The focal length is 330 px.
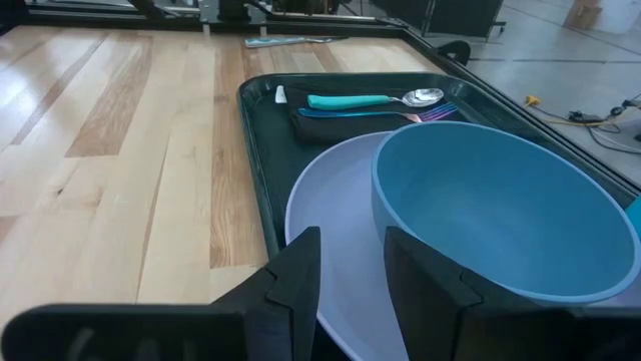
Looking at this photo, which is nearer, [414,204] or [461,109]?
[414,204]

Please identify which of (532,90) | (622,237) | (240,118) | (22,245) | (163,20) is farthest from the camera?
(532,90)

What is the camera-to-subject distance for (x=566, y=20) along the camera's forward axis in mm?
4493

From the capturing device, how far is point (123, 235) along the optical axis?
24.4cm

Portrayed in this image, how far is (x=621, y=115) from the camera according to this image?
9.251ft

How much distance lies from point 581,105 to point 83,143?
3782 millimetres

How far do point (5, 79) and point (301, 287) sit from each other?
548 mm

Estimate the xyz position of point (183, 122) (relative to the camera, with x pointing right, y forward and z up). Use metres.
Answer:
(-0.160, 0.376, 0.068)

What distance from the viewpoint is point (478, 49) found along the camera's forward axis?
12.736ft

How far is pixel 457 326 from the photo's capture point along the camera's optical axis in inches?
2.36

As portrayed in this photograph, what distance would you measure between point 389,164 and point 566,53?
5133 mm

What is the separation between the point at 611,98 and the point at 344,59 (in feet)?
12.545

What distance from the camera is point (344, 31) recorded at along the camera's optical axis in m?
0.701

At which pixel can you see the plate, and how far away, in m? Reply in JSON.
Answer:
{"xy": [331, 231], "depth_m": 0.263}

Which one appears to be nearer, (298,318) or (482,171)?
(298,318)

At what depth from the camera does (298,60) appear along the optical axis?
1.859 feet

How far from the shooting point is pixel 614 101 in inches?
121.47

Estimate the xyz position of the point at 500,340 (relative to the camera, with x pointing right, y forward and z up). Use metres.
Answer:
(0.027, 0.048, -0.024)
